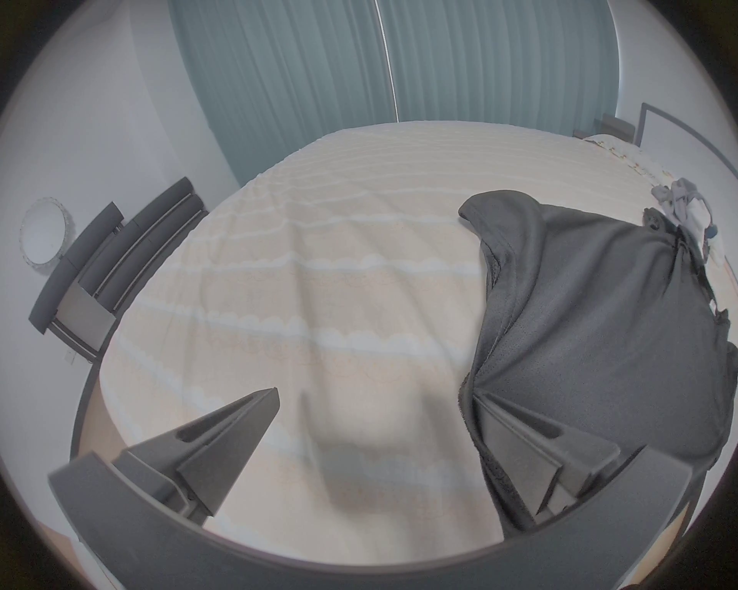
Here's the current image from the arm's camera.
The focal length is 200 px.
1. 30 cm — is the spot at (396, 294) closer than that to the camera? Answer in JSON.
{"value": true}
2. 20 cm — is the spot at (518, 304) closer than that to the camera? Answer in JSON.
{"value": true}
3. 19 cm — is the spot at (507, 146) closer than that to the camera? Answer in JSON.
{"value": false}
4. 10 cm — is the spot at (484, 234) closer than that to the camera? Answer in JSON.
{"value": false}
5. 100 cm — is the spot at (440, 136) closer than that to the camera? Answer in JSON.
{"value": true}
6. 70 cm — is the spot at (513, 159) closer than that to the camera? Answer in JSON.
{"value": true}
